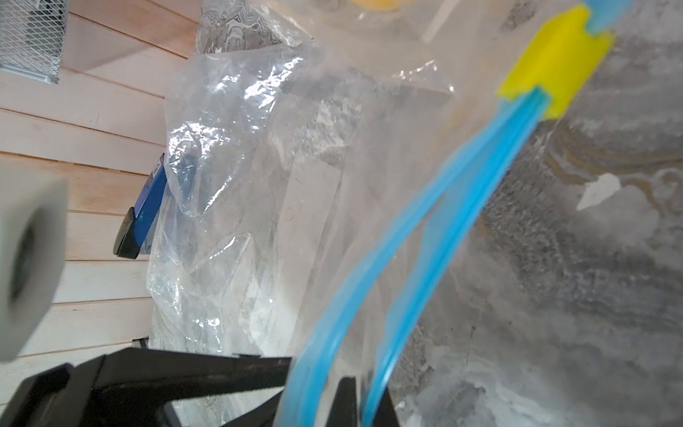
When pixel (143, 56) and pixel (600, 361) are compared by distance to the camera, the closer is pixel (600, 361).
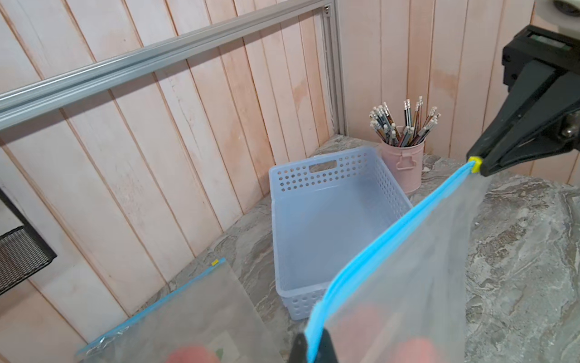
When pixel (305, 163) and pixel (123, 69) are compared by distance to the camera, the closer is pixel (123, 69).
